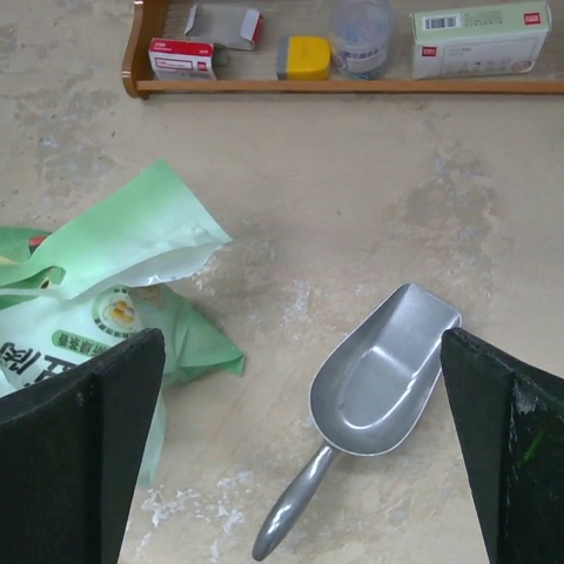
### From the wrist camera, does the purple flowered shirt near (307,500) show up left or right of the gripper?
not in the image

